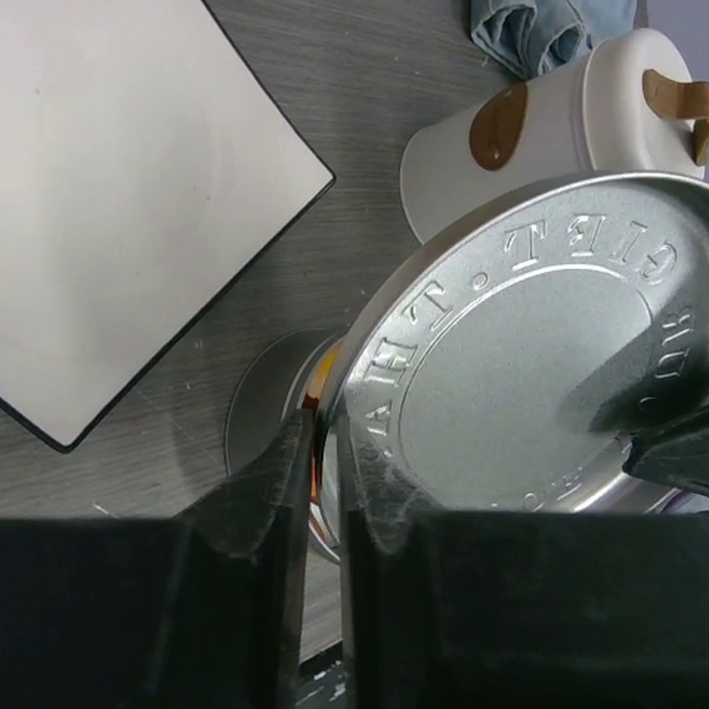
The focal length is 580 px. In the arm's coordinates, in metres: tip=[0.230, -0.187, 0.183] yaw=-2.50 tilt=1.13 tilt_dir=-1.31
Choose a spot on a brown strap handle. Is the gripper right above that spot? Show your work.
Brown strap handle: at (672, 99)
Where the gripper would land: (320, 423)
Error right in the image ≈ 0.221 m
Error up in the image ≈ 0.169 m
Image right, in the arm's axes = (cos(yaw), sin(yaw)) = (cos(-2.50), sin(-2.50)) = (-0.801, -0.598)
Image up, in the arm's axes = (-sin(yaw), cos(yaw)) = (0.598, -0.801)
Move = error right * image right + error up * image up = 0.221 * (-0.801, -0.598) + 0.169 * (0.598, -0.801) = (-0.076, -0.268) m
New position = tip + move = (0.230, -0.187) + (-0.076, -0.268) = (0.154, -0.455) m
Distance to move = sqrt((-0.076)^2 + (-0.268)^2) = 0.279 m
Lined up (within 0.02 m)? 0.279 >= 0.02, so no
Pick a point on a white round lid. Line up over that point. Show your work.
White round lid: at (627, 136)
Where the gripper would land: (320, 423)
Error right in the image ≈ 0.194 m
Error up in the image ≈ 0.144 m
Image right, in the arm's axes = (cos(yaw), sin(yaw)) = (cos(-2.50), sin(-2.50)) = (-0.801, -0.598)
Image up, in the arm's axes = (-sin(yaw), cos(yaw)) = (0.598, -0.801)
Move = error right * image right + error up * image up = 0.194 * (-0.801, -0.598) + 0.144 * (0.598, -0.801) = (-0.069, -0.231) m
New position = tip + move = (0.230, -0.187) + (-0.069, -0.231) = (0.161, -0.418) m
Distance to move = sqrt((-0.069)^2 + (-0.231)^2) = 0.241 m
Lined up to begin with (within 0.02 m)? 0.241 >= 0.02, so no
